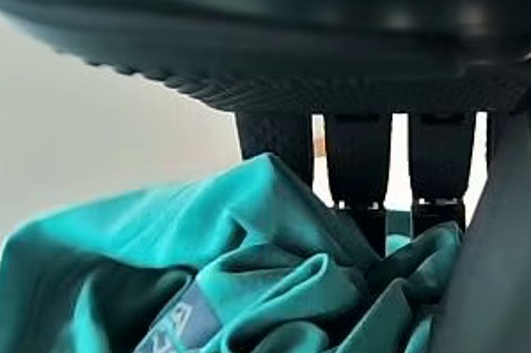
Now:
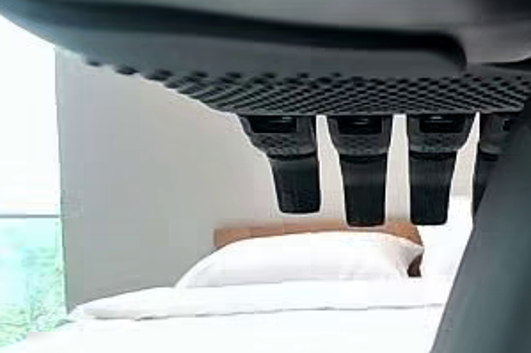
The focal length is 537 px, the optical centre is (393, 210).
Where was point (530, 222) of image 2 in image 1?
on the gripper
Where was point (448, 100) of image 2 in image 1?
on the gripper
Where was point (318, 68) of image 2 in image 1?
on the gripper
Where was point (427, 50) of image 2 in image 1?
on the gripper
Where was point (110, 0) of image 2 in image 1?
on the gripper
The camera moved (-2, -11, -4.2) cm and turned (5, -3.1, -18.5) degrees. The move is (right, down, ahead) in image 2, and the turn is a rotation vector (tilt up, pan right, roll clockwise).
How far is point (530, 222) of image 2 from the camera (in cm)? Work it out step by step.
In image 1: it moves with the camera, so can't triangulate
Estimated depth ≈ 6.1 cm
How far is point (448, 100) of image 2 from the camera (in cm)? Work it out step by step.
In image 1: it moves with the camera, so can't triangulate
Estimated depth ≈ 8.7 cm
